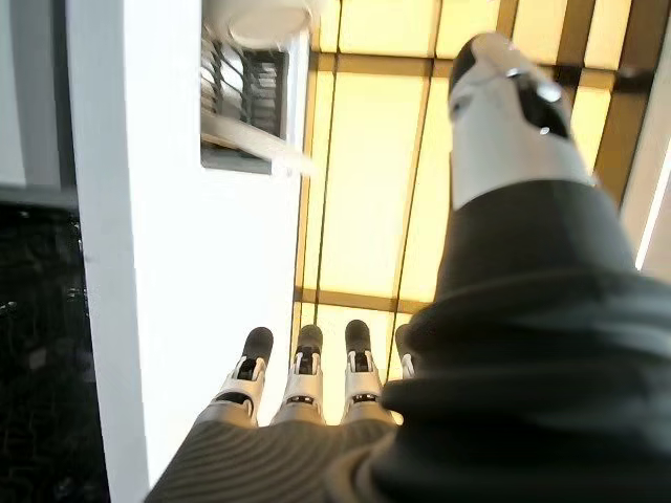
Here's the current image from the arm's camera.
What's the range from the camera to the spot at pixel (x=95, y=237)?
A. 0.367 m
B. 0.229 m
B.

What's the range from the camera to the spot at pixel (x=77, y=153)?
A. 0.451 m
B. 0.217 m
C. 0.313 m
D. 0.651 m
B.

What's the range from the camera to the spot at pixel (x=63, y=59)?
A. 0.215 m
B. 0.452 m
A.

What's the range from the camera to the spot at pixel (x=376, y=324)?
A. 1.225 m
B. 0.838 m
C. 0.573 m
B.

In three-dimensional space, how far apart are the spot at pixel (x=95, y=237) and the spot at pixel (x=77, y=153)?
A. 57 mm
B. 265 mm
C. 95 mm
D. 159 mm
A.

